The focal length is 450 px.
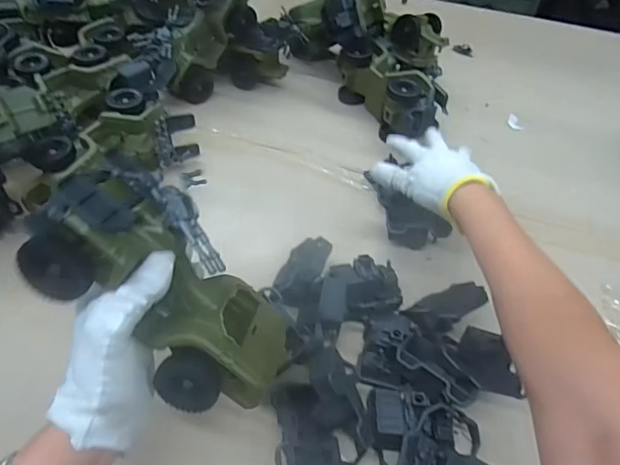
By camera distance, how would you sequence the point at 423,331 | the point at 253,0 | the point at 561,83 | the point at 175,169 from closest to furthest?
the point at 423,331 → the point at 175,169 → the point at 561,83 → the point at 253,0

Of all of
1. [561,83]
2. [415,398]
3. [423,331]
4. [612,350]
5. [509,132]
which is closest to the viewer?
[612,350]

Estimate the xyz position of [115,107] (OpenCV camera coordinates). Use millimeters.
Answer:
(-235, -151, 552)

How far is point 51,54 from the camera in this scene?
619mm

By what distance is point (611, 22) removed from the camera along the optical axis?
1.903 metres

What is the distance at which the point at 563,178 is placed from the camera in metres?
0.605

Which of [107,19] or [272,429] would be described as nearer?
[272,429]

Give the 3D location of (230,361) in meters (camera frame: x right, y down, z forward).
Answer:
(-0.050, 0.083, 0.291)

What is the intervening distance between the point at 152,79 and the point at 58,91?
120mm

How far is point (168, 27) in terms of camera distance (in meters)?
0.624

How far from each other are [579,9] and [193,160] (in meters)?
2.049

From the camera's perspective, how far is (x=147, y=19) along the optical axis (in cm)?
76.2

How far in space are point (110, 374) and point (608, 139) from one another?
2.323 feet

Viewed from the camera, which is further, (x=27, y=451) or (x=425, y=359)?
(x=425, y=359)

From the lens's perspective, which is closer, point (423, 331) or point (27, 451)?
point (27, 451)

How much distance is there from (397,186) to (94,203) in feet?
1.035

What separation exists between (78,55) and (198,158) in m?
0.220

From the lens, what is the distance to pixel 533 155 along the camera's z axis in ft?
2.085

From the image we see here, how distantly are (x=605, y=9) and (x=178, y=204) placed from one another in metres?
2.268

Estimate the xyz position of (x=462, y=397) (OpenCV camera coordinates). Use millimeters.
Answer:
(120, 130, 357)

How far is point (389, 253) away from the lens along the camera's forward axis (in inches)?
20.31

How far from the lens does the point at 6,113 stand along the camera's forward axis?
0.453 meters

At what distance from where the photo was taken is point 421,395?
1.191ft
